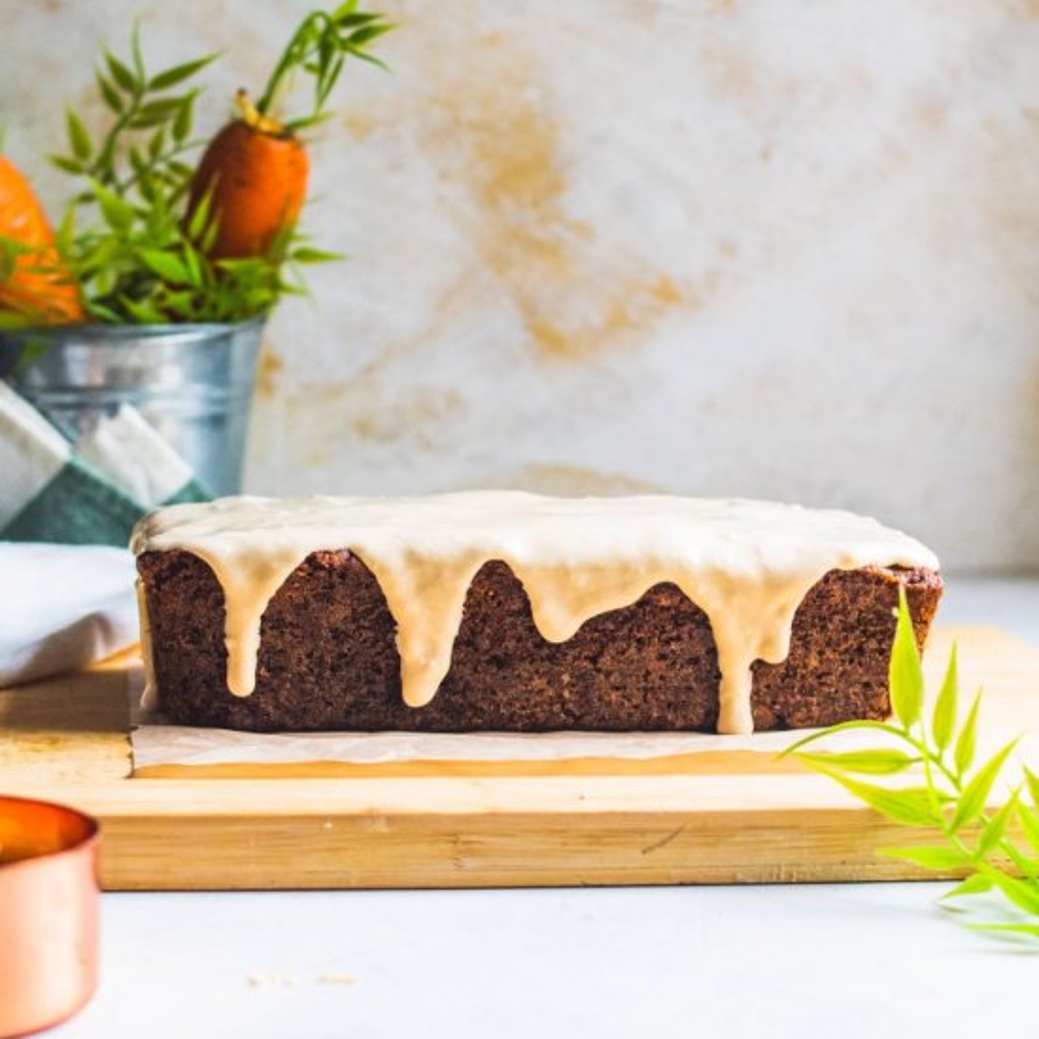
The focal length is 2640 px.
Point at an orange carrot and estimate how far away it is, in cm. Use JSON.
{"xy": [274, 146], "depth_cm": 91.1}
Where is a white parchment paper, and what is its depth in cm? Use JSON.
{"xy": [414, 747], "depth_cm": 74.1}
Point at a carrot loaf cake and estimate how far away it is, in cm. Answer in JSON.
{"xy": [524, 611], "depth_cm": 76.1}
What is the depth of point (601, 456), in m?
1.069
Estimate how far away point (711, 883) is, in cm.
68.0
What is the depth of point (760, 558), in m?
0.761
